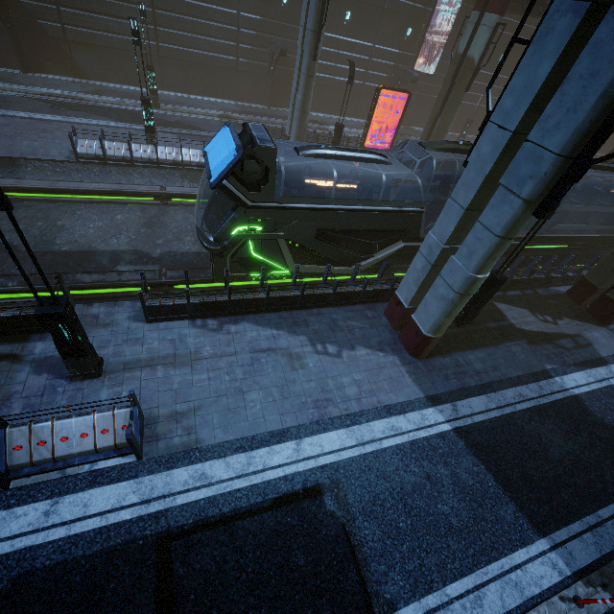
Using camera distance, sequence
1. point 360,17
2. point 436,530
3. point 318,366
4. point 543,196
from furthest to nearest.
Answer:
point 360,17 > point 318,366 > point 436,530 > point 543,196

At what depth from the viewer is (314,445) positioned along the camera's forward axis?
770cm

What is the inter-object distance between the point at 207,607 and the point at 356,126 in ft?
112

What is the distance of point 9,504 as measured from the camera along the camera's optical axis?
5.83 metres

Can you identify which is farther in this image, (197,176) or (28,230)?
(197,176)

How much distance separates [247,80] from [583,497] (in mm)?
33565

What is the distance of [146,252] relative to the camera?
1305cm

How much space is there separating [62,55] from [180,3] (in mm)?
9462

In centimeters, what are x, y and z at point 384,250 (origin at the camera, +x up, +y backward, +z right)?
(222, -1213, 305)

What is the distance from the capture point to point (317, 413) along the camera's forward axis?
8328 millimetres

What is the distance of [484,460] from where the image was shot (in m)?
8.32

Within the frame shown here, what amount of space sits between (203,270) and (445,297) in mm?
8641

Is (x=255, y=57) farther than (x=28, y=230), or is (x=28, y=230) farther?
(x=255, y=57)

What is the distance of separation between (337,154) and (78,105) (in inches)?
810

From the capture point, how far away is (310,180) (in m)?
9.23

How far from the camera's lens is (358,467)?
297 inches

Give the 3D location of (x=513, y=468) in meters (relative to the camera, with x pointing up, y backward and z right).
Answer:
(-4.38, -8.31, 5.60)

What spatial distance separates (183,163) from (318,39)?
9343mm

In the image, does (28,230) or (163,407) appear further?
(28,230)

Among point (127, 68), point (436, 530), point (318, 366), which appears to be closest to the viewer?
point (436, 530)

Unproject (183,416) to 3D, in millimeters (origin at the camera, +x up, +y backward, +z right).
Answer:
(-2710, -7574, -3042)

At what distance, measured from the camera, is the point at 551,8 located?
567cm

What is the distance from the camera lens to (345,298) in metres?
11.3
